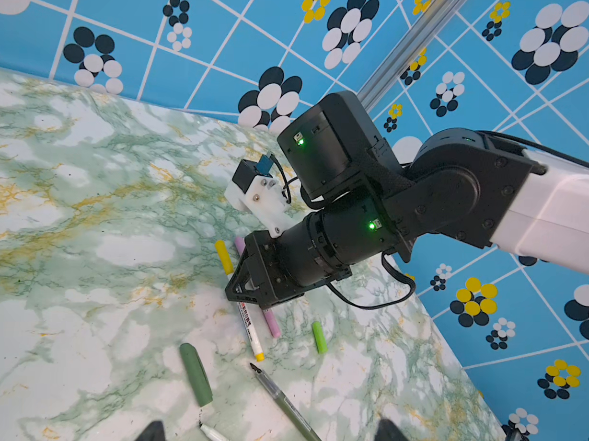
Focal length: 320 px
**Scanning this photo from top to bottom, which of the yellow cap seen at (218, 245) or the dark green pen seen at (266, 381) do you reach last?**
The dark green pen

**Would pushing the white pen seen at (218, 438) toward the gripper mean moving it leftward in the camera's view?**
No

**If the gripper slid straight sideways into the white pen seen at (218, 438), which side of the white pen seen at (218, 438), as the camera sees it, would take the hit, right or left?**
Right

